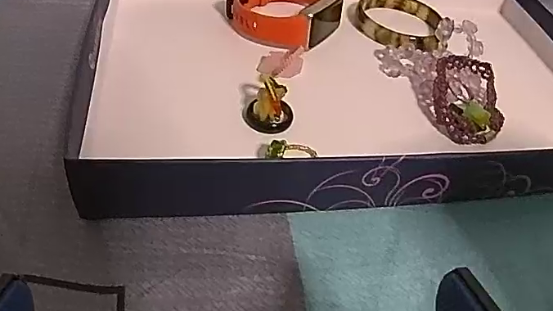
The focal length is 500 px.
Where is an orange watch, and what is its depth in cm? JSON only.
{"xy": [317, 21], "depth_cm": 27.2}
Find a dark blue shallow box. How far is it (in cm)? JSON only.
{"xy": [131, 184], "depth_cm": 17.7}
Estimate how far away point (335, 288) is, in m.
0.17
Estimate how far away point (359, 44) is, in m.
0.29
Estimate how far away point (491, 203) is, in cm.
20.7
